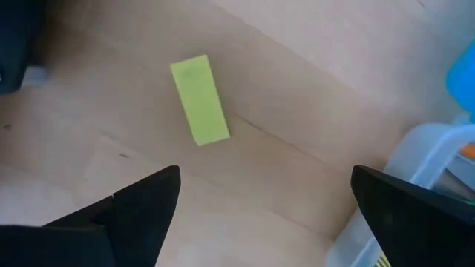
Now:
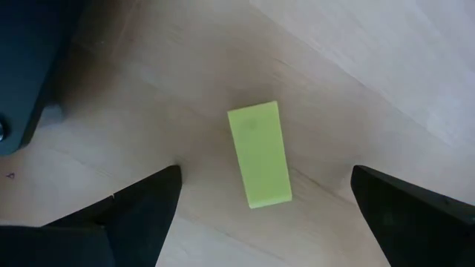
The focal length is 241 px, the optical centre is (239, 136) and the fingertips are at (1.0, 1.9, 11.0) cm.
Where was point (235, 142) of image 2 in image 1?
[179, 89]
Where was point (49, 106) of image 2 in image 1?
[32, 66]
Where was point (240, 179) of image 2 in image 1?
[186, 121]
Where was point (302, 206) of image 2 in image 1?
[240, 143]
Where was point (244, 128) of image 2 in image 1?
[184, 78]
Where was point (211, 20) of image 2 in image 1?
out of view
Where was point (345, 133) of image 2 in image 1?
[267, 80]
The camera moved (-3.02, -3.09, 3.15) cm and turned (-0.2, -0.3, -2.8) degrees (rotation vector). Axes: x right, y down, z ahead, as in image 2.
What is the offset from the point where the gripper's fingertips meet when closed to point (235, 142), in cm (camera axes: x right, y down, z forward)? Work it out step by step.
Match in image 1: (179, 89)
Lens distortion: small
With the camera's turn undone = (179, 89) rotated by (0.2, 0.3, 2.8) degrees = (183, 85)
Parallax in y = 85 − 142 = -57 px
Pixels from centre = 85 − 136 = -51 px
Depth = (focal length × move down − pixels from centre × move ahead) / parallax = (241 × (-3.09) − (-51) × 3.15) / (-57) = (-744.69 − (-160.65)) / (-57) = -584.04 / (-57) = 10.2 cm
Right of the camera = (x − centre x) × depth / focal length = (235 − 239) × 10.2 / 241 = -0.2 cm
Down from the camera = (y − centre y) × depth / focal length = (142 − 136) × 10.2 / 241 = 0.3 cm
Offset = (right, down, depth) − fingertips = (-0.2, 0.3, 10.2) − (1.0, 1.9, 11.0) = (-1.2, -1.6, -0.8) cm
If I closed now, would that point be between the fingertips? no
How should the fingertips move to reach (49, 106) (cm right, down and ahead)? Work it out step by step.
Match in image 1: (32, 66)
Lens distortion: small
With the camera's turn undone = (32, 66) rotated by (0.2, 0.3, 2.8) degrees = (38, 55)
Parallax in y = 55 − 106 = -51 px
Pixels from centre = 55 − 136 = -81 px
Depth = (focal length × move down − pixels from centre × move ahead) / parallax = (241 × (-3.09) − (-81) × 3.15) / (-51) = (-744.69 − (-255.15)) / (-51) = -489.54 / (-51) = 9.6 cm
Right of the camera = (x − centre x) × depth / focal length = (49 − 239) × 9.6 / 241 = -7.6 cm
Down from the camera = (y − centre y) × depth / focal length = (106 − 136) × 9.6 / 241 = -1.2 cm
Offset = (right, down, depth) − fingertips = (-7.6, -1.2, 9.6) − (1.0, 1.9, 11.0) = (-8.6, -3.1, -1.4) cm
If I closed now, would that point be between the fingertips? no
